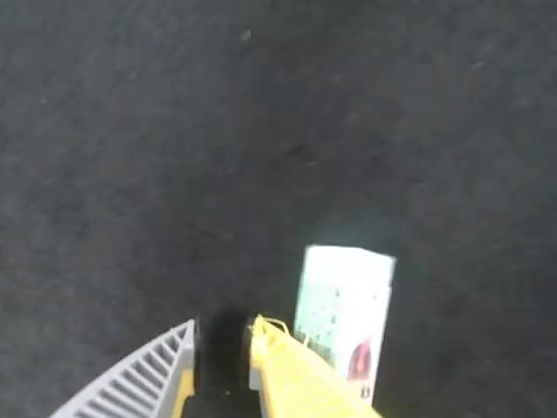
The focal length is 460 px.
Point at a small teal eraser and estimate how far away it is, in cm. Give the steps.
Position in the image: (345, 303)
Edge pixels: (295, 312), (384, 328)
Size in pixels = sqrt((384 - 295)^2 + (328 - 312)^2) = 90 px
Physical size ≈ 2.7 cm
Depth = focal length * physical size / size in pixels = 460 * 2.7 / 90 = 13.8 cm
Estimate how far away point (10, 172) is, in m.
0.147
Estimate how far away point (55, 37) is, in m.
0.147
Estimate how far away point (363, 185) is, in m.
0.139
